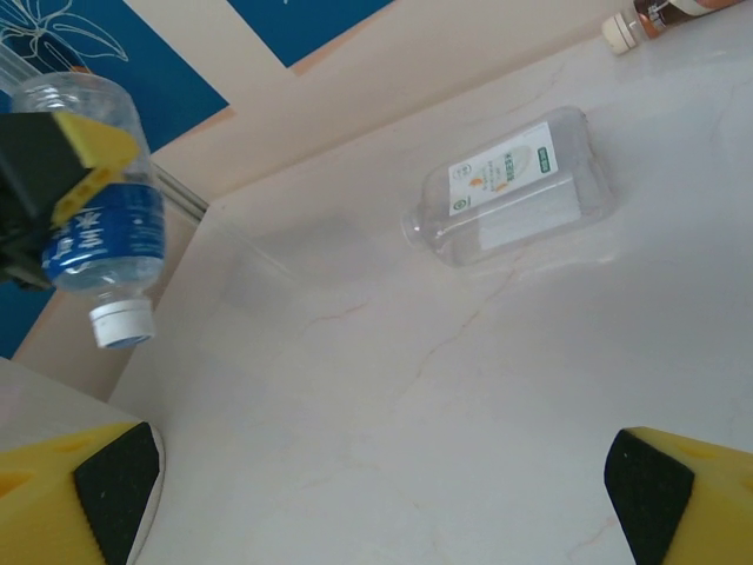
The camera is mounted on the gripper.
<question>If the hand sits mid-frame, which side of it, left or right, has less room to spare because of the blue-labelled bottle at column 106, row 258?</question>
<answer>Left</answer>
<question>Quick one, camera's view: which side of the blue-labelled bottle at column 106, row 258 is closer to the gripper, left or right?</question>
<answer>Right</answer>
<question>If someone said the camera shows the white cap at column 124, row 324 on the gripper's right, would you disagree or agree?</question>
<answer>Disagree</answer>
<question>Which half of the photo would a careless crop have to discard to lose the white cap at column 124, row 324, left or right?</question>
<answer>Left</answer>
